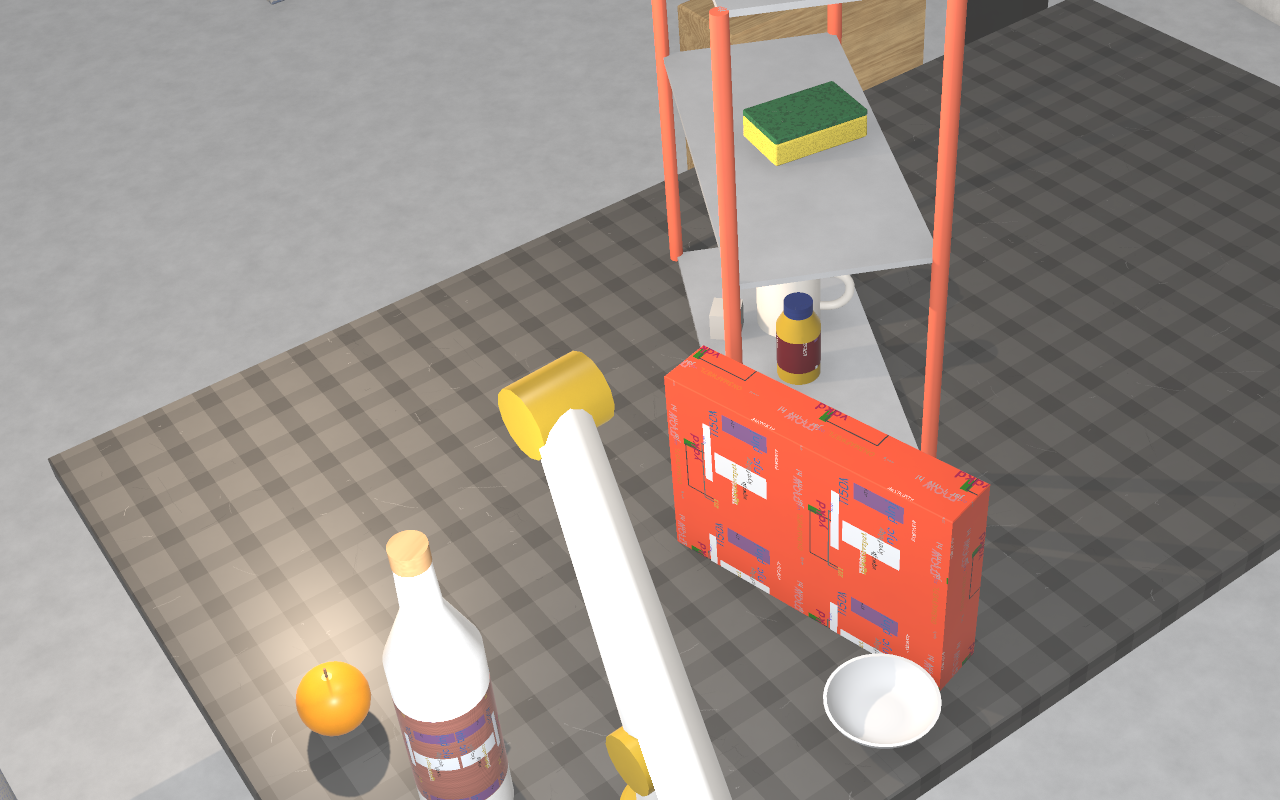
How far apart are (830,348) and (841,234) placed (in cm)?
30.3

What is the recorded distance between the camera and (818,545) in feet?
4.493

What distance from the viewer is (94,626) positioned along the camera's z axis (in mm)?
2739

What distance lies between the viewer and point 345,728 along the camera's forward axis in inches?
53.30

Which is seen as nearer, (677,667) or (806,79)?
(677,667)

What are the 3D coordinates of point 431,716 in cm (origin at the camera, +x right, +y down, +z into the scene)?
(-15.5, 23.5, 119.0)

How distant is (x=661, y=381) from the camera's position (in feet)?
5.583

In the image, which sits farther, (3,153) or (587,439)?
(3,153)

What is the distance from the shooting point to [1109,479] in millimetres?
1544

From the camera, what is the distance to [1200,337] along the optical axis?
1692mm

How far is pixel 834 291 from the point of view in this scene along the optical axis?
1787 mm

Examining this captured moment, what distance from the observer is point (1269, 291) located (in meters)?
1.742

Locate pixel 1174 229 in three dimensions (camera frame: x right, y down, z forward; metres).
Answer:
(0.614, -0.196, 1.839)

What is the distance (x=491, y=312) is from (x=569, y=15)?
263.2 cm

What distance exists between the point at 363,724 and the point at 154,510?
1.226ft

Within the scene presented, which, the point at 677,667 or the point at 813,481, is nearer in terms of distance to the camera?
the point at 677,667

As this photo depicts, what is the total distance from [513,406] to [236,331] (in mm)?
2408
